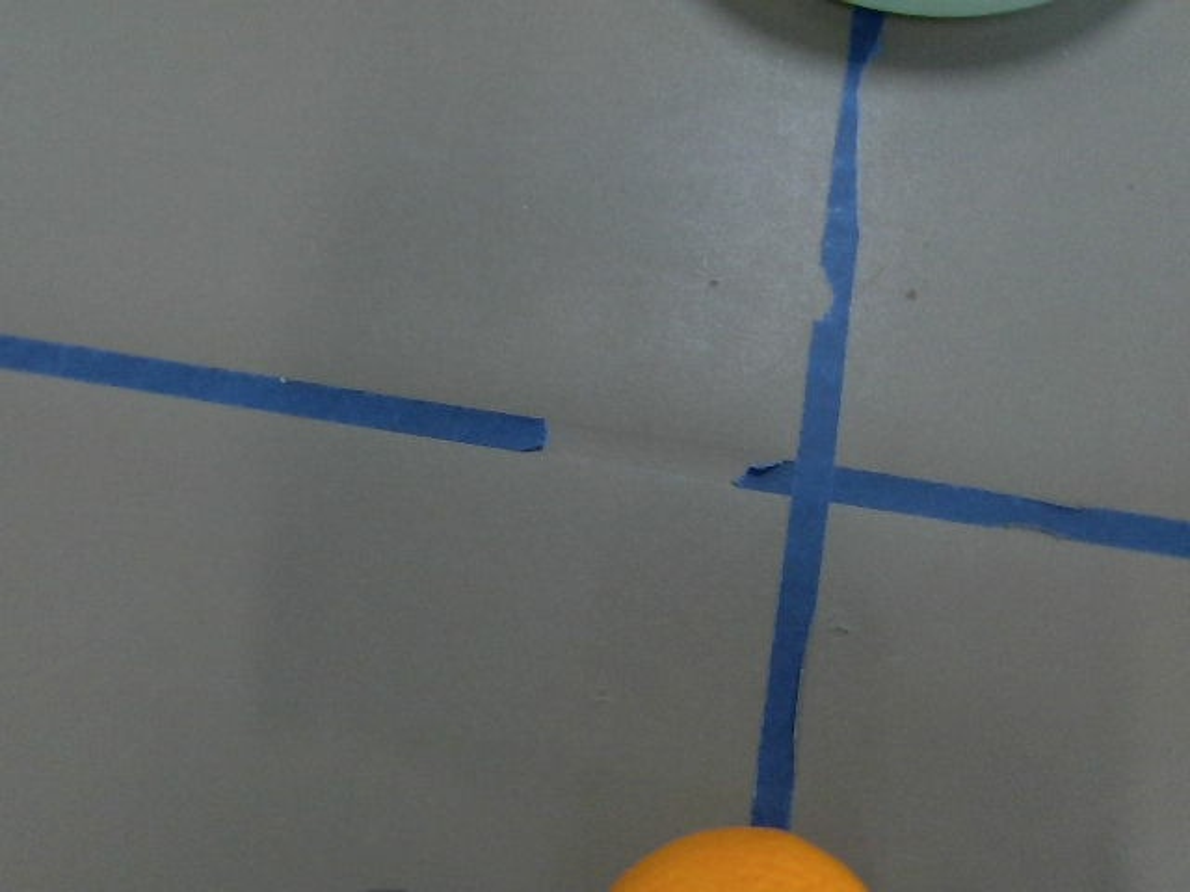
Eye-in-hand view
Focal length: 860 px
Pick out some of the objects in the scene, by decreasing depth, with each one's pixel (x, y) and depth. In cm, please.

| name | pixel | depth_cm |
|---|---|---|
| blue tape | [447, 422] | 23.6 |
| blue tape | [811, 487] | 23.0 |
| blue tape | [867, 489] | 23.0 |

